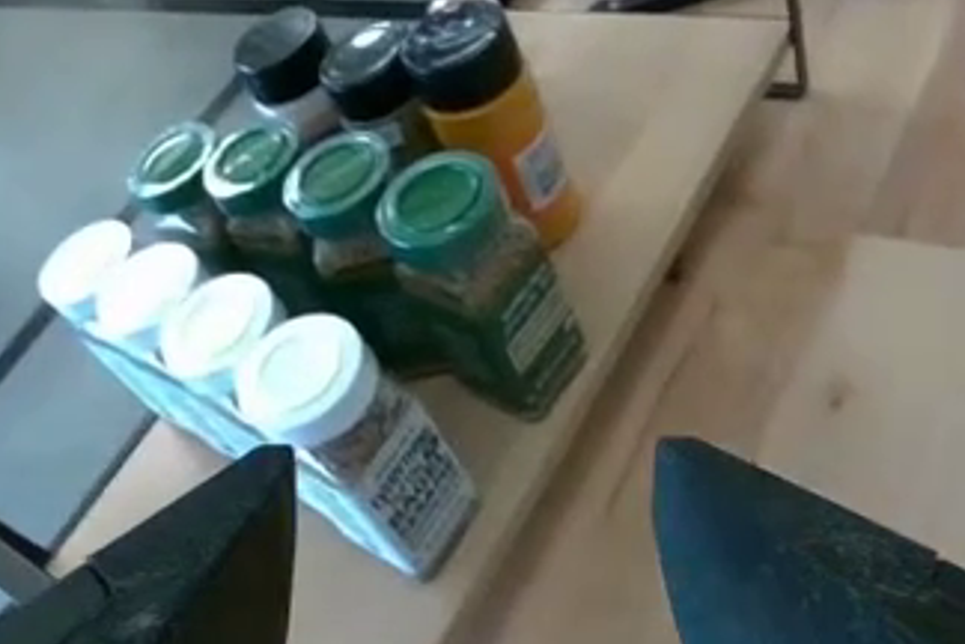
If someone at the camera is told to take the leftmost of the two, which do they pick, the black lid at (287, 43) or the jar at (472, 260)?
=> the black lid
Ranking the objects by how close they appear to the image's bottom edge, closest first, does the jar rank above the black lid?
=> yes
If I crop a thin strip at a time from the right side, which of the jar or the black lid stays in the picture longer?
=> the black lid
